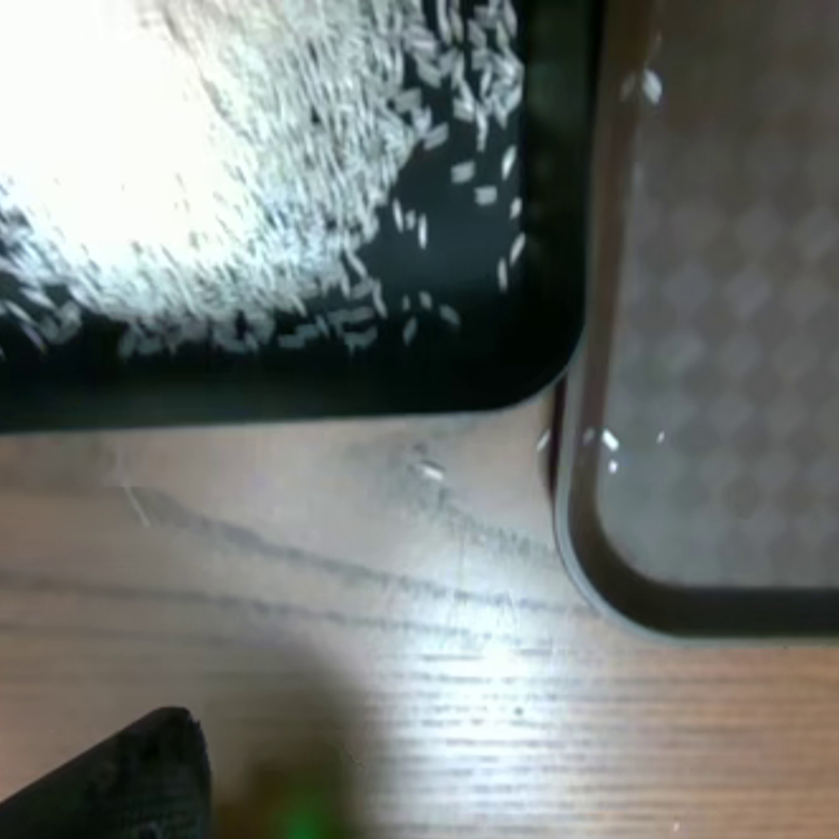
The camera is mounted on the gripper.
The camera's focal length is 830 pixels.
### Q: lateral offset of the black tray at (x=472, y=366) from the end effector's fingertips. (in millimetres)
left 16 millimeters

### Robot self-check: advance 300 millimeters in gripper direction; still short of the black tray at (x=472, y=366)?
no

